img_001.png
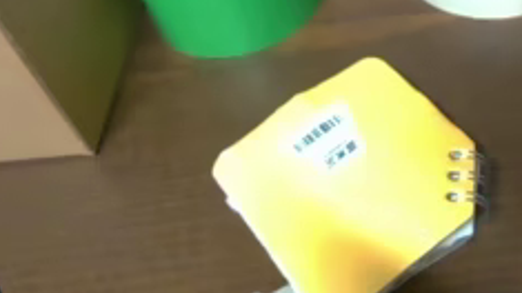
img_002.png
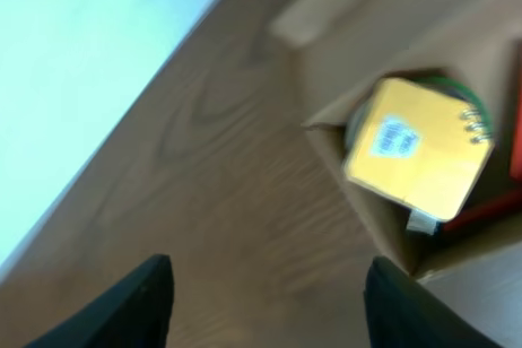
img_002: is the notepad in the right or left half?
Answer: right
